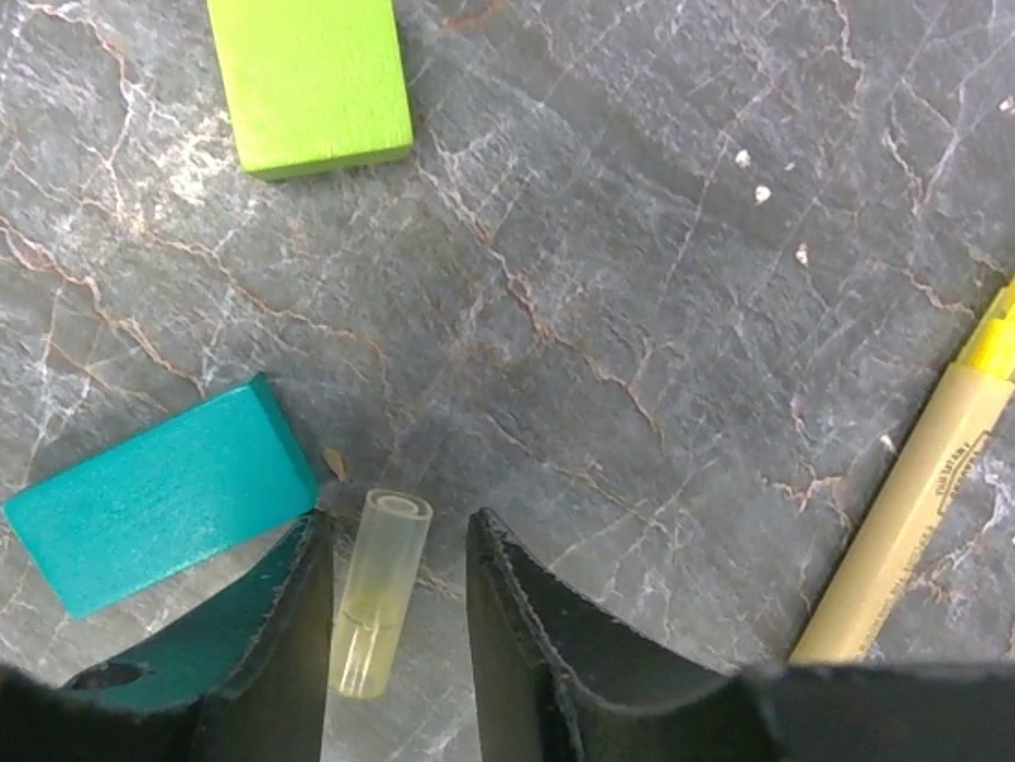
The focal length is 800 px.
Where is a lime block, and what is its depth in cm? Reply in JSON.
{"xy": [309, 71], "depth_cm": 11.0}
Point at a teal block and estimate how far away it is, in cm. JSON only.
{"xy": [161, 492], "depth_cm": 13.7}
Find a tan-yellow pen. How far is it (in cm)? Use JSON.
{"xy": [932, 459], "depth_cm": 14.5}
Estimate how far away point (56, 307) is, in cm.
14.1
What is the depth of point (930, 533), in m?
0.148
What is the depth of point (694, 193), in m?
0.140
